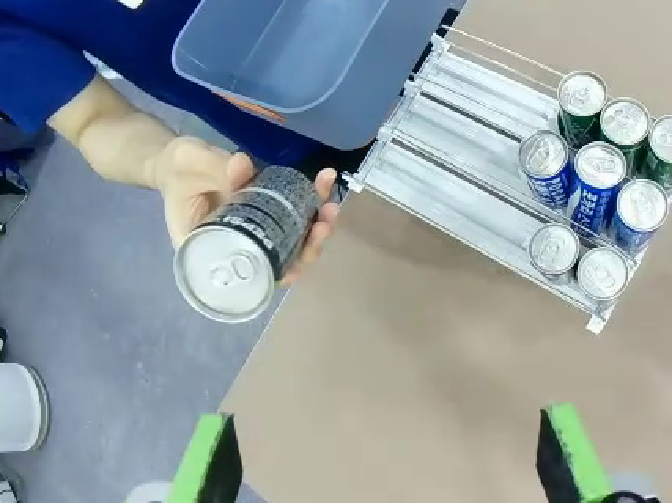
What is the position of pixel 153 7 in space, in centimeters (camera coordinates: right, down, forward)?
(-21.1, -27.3, 57.8)

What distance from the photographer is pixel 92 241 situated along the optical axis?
7.177 feet

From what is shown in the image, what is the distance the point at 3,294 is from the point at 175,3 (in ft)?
7.589

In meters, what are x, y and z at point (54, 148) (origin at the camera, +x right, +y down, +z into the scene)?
(-1.332, -0.474, 2.416)

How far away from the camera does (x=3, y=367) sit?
6.708 feet

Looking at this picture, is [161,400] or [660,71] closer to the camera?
[660,71]

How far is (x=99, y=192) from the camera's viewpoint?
2223 mm

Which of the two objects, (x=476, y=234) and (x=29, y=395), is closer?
(x=476, y=234)

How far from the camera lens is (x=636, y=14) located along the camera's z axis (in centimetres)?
63.8

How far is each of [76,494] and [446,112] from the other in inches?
83.58

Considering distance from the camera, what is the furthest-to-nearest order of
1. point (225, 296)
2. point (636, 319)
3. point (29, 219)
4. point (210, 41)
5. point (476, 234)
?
point (29, 219) > point (476, 234) > point (636, 319) > point (210, 41) > point (225, 296)

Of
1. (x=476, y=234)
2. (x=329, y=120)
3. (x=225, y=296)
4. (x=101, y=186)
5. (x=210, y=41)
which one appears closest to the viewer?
(x=225, y=296)

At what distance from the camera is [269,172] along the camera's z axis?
343 mm

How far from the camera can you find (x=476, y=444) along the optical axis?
649mm

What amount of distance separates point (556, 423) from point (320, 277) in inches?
25.51

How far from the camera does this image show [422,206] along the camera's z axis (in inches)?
28.31

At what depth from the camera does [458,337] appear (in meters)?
0.679

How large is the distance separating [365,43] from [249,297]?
0.263 metres

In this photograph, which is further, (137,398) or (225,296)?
(137,398)

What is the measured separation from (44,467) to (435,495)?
2096 mm

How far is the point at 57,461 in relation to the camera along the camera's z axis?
6.808 feet

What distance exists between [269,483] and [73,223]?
73.87 inches

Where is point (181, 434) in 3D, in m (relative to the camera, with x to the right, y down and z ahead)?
(-0.543, 0.631, 1.853)
